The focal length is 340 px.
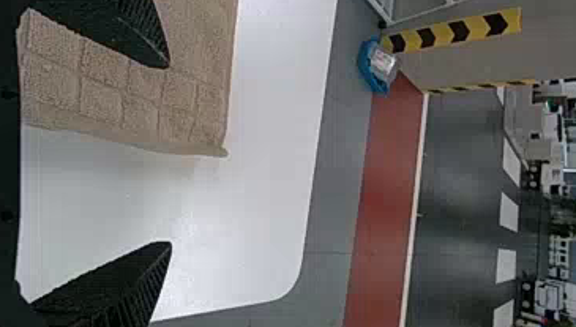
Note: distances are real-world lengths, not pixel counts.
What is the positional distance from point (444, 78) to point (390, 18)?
63.4 centimetres

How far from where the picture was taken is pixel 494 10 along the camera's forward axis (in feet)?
5.745

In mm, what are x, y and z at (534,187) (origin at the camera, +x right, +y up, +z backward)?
(6092, -589, -8111)

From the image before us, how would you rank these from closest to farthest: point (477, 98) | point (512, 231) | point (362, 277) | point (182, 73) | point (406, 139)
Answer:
point (182, 73) → point (362, 277) → point (406, 139) → point (477, 98) → point (512, 231)

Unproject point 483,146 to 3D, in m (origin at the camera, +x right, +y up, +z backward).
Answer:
(2.662, 0.236, -4.494)

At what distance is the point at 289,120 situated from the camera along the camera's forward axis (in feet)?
1.301

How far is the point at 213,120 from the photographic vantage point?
0.981ft

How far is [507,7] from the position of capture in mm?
1709

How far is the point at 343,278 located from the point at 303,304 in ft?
1.181

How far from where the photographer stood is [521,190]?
705.3 cm

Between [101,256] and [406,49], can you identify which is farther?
[406,49]

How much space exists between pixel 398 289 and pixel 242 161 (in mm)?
2522

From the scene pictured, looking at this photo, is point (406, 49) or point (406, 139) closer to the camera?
point (406, 49)

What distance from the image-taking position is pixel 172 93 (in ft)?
0.907

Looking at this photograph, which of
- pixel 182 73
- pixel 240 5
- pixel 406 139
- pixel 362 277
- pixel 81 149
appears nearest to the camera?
pixel 81 149

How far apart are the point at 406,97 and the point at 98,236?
2.596 meters

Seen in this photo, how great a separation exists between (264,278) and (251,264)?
0.088 feet

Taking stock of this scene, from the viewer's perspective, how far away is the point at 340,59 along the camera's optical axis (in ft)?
6.160

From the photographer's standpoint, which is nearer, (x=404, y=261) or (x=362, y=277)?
(x=362, y=277)

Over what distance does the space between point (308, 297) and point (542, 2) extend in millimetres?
1875

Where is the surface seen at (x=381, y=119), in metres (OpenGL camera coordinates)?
(0.626, 0.297, -2.260)

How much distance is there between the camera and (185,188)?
0.302 metres

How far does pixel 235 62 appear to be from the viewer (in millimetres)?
335
